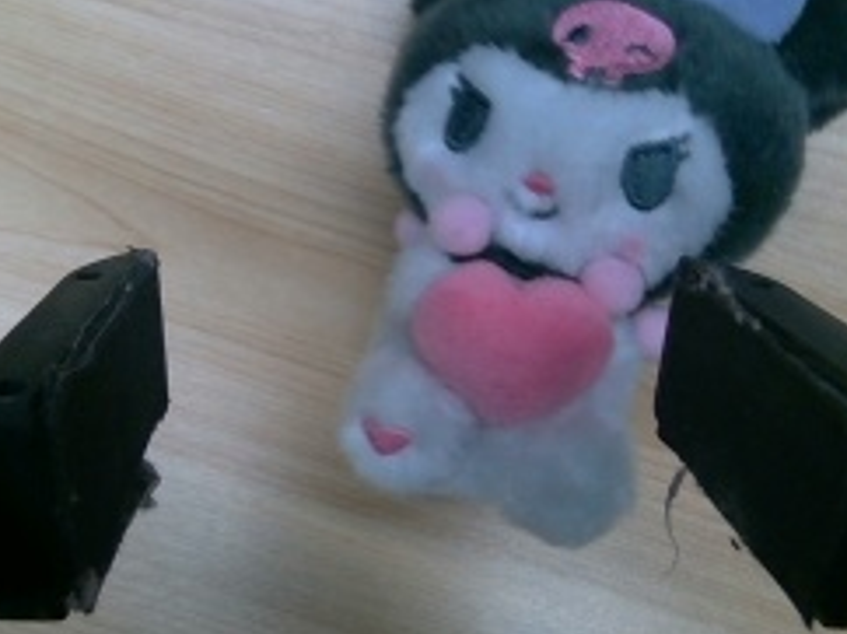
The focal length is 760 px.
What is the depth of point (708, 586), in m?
0.170
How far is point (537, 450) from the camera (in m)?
0.118
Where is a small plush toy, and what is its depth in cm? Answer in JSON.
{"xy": [621, 75], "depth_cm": 12.1}
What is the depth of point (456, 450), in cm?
12.0
